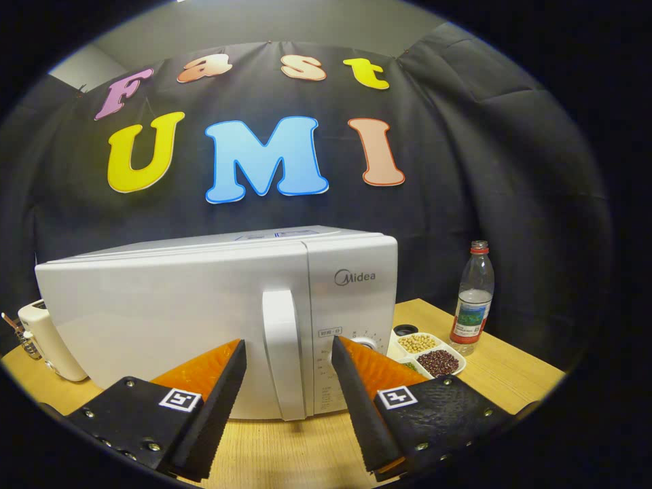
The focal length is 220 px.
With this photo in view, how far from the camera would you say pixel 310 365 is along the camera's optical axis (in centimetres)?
15.6

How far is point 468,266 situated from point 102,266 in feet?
1.42

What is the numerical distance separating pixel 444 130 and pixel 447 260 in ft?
1.86

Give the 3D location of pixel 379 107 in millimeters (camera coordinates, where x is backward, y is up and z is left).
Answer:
(-675, 590, -230)

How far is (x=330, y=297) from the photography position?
15.1 centimetres

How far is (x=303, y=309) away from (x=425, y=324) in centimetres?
36.8

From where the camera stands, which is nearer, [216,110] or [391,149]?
[216,110]

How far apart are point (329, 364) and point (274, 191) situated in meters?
0.52

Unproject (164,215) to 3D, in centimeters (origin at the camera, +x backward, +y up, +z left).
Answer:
(-49.7, 9.9, 44.2)

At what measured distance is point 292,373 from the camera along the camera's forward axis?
13.0cm

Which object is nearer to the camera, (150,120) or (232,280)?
(232,280)

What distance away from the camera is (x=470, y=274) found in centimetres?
28.2

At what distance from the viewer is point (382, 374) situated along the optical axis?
89mm

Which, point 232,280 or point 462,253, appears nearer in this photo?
point 232,280

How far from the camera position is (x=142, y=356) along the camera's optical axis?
118 mm

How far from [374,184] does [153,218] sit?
0.67 metres

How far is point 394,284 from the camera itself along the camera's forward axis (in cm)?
16.5

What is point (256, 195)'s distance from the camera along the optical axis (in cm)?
56.2

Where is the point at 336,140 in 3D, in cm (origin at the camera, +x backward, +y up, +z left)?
(-62.1, 36.9, -4.4)

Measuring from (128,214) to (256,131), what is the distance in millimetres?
483

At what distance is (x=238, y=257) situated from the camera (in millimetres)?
131
